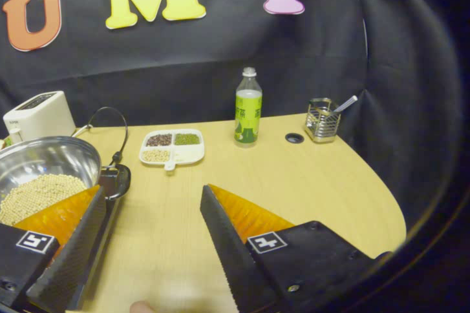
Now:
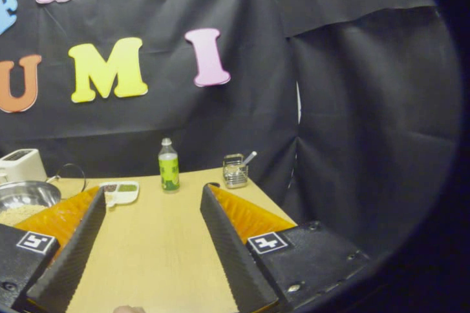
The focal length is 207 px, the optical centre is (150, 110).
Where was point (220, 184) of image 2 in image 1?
[303, 137]
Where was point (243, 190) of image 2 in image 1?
[329, 146]
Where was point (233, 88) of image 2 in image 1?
[305, 22]
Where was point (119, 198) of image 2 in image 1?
[179, 155]
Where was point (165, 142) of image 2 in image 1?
[248, 72]
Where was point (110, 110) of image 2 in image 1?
[157, 37]
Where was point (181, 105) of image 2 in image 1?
[248, 33]
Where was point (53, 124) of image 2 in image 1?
[83, 59]
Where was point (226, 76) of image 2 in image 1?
[299, 6]
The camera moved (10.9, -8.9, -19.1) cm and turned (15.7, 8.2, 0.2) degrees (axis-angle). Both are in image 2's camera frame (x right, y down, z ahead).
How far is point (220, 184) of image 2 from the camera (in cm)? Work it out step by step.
In image 1: (303, 137)
Lens distortion: too large to triangulate
Estimated depth ≈ 65.9 cm
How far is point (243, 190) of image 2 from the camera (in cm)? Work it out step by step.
In image 1: (329, 146)
Lens distortion: too large to triangulate
Estimated depth ≈ 59.0 cm
